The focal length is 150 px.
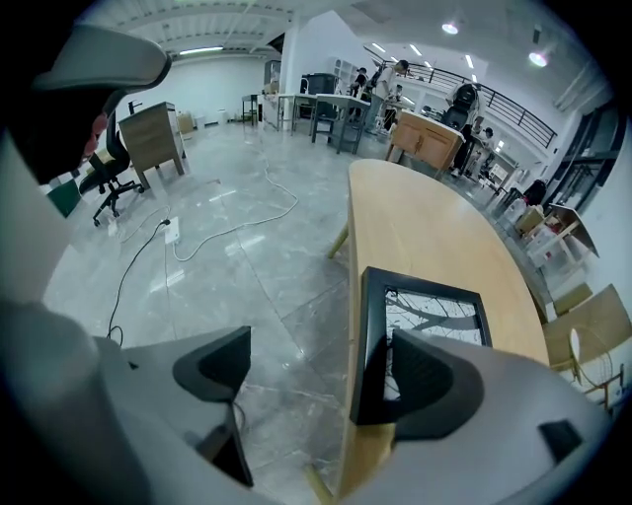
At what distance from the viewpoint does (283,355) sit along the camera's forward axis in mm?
456

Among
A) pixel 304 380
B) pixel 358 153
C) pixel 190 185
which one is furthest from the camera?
pixel 358 153

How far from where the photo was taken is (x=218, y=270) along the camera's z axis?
601mm

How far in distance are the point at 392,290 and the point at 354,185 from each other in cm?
19.7

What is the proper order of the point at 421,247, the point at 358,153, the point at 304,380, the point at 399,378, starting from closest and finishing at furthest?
the point at 399,378 → the point at 421,247 → the point at 304,380 → the point at 358,153

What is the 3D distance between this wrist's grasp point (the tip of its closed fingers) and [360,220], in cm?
14.2

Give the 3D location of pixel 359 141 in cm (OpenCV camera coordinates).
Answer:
(63.1, -172.5, 186.8)

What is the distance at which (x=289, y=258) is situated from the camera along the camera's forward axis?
69.4 cm

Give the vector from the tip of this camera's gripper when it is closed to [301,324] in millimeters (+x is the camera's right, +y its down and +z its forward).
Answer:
(-53, 205, 422)

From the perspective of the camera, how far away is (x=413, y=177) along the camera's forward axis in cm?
36.1

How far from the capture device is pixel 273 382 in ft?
1.304

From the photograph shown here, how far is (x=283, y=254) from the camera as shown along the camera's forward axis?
704 mm

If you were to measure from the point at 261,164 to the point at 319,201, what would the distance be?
874mm

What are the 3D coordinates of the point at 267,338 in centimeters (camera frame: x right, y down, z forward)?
(-18.1, 29.6, 48.0)

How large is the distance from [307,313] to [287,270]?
20.7 cm

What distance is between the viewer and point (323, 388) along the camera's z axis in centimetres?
40.7

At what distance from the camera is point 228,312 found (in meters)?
0.508

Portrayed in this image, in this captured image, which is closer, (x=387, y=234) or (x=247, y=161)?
(x=387, y=234)

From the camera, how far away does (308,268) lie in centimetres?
67.7

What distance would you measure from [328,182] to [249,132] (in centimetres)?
269.9

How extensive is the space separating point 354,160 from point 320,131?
2.870 feet

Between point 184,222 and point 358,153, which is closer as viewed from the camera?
point 184,222

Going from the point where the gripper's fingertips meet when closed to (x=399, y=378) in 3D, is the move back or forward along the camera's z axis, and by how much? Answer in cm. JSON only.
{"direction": "back", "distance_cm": 3.0}

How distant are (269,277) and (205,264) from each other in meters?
0.321

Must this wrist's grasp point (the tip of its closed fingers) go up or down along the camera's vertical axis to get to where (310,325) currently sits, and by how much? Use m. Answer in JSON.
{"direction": "down", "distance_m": 0.209}

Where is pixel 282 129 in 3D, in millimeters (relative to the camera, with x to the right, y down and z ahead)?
(-794, -2893, 2751)
